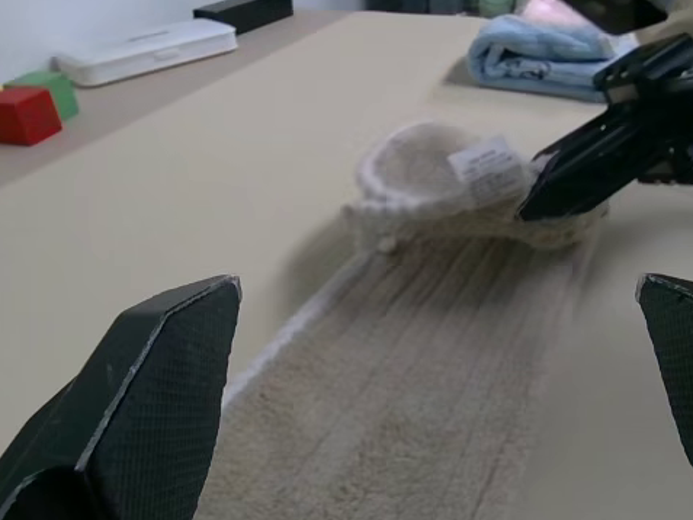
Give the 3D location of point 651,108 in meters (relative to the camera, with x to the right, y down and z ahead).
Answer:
(0.140, -0.070, 0.251)

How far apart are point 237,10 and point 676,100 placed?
0.647 metres

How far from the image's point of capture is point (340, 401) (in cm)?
22.7

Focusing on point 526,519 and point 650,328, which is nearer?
point 650,328

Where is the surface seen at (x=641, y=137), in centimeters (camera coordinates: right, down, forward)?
(13.5, -5.6, 25.1)

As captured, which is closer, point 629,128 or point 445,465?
point 445,465

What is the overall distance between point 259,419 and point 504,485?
0.094m

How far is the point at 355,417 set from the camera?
22.1cm

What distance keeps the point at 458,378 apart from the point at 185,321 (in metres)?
0.171

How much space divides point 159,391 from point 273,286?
0.226m

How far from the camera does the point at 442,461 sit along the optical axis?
0.661ft

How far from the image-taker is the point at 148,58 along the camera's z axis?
25.34 inches

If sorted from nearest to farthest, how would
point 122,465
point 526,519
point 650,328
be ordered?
point 122,465
point 650,328
point 526,519

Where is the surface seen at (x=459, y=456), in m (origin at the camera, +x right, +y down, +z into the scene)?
(0.040, 0.070, 0.203)

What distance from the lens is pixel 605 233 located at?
312mm

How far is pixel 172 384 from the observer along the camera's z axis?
0.075 metres

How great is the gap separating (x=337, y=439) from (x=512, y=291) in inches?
4.56

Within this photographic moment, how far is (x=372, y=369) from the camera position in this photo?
0.240 meters

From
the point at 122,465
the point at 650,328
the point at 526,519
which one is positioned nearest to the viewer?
the point at 122,465

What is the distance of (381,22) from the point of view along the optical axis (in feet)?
2.594

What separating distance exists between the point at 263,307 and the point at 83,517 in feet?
0.735

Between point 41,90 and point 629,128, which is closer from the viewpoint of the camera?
point 629,128

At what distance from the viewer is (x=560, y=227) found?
29.3 centimetres
